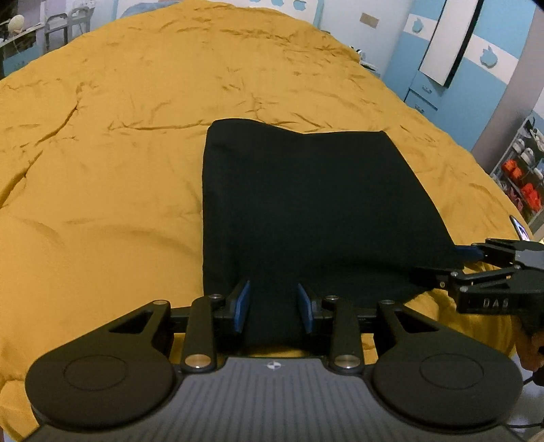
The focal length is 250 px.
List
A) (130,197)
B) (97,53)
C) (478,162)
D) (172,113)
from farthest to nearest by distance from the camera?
(478,162) > (97,53) > (172,113) > (130,197)

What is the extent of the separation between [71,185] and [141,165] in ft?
0.26

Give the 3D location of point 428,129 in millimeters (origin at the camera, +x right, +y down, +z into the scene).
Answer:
(429, -268, 570)

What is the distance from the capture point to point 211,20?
1015 mm

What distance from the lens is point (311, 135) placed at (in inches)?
11.69

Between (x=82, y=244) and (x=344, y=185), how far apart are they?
233 millimetres

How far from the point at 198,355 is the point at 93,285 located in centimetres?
10.9

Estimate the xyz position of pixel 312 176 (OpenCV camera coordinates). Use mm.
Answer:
(39, -49, 242)

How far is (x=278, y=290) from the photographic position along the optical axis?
15.0 centimetres

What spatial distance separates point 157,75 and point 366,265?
57.1 cm

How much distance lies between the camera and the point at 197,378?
0.179 ft

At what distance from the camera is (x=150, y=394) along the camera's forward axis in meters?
0.04

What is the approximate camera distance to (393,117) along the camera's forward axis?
545mm

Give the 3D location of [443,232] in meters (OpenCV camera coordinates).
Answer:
(0.181, 0.006, 0.227)

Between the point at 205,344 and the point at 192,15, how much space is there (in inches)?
61.29

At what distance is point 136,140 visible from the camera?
0.28 meters

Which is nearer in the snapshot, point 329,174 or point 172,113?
point 329,174

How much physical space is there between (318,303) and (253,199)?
117mm

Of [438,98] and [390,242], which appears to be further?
[438,98]

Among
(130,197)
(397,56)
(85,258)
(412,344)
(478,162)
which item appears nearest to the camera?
(412,344)

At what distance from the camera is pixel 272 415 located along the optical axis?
4.4cm

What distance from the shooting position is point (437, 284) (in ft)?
0.56

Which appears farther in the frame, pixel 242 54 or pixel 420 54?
pixel 420 54
